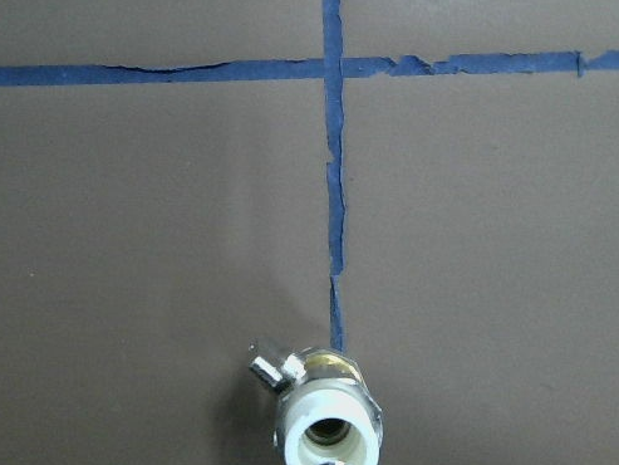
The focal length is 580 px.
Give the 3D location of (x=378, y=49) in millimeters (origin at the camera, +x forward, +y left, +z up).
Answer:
(295, -35, 92)

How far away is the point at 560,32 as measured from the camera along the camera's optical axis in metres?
0.299

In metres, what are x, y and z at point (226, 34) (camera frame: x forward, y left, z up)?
(0.291, 0.042, 0.099)

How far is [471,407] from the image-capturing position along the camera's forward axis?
302 millimetres

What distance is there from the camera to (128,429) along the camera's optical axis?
0.293m

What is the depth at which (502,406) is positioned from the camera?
302 millimetres

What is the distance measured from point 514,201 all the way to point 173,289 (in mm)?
179

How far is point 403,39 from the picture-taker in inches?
11.63

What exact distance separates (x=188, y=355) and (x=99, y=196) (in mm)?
92

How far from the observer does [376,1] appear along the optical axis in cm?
29.4

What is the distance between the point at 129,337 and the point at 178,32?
0.156 metres

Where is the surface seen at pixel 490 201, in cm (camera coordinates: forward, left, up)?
(30.0, -9.2, 1.6)

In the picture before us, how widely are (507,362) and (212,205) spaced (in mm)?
171

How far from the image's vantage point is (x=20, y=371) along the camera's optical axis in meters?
0.290

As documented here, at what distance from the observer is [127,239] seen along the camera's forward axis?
0.955ft

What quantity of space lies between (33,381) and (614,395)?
299mm

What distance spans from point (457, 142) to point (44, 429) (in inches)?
10.07

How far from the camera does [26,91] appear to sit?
0.941ft
